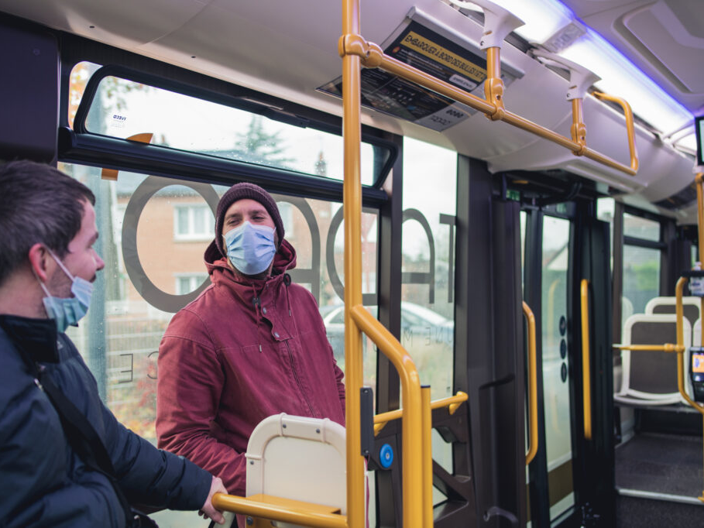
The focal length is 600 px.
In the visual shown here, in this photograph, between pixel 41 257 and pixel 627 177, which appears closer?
pixel 41 257

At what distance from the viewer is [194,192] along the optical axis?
7.17 ft

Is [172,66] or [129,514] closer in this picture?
[129,514]

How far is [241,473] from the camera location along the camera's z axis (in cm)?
171

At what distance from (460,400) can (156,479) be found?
185 centimetres

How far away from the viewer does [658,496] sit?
454 cm

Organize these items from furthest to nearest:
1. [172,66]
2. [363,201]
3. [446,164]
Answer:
[446,164] > [363,201] > [172,66]

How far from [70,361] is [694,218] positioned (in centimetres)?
650

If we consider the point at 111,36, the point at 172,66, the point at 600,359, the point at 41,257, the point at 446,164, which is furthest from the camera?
the point at 600,359

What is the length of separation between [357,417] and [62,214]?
72cm

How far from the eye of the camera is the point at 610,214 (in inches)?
226

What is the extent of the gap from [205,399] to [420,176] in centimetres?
179

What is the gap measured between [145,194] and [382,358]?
1357mm

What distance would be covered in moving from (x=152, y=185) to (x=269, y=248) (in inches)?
19.0

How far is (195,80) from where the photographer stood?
83.5 inches

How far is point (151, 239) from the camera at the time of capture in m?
2.06

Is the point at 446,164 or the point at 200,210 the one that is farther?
the point at 446,164

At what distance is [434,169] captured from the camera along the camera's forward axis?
10.6 ft

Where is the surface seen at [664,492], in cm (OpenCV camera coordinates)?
(243, 177, 475)

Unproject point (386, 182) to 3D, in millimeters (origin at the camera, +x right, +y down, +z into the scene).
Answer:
(159, -381, 2821)

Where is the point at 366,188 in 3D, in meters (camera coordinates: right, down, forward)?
(0.07, -0.34, 2.70)

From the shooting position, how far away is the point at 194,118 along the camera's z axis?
212 cm

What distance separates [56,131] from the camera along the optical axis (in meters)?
1.52
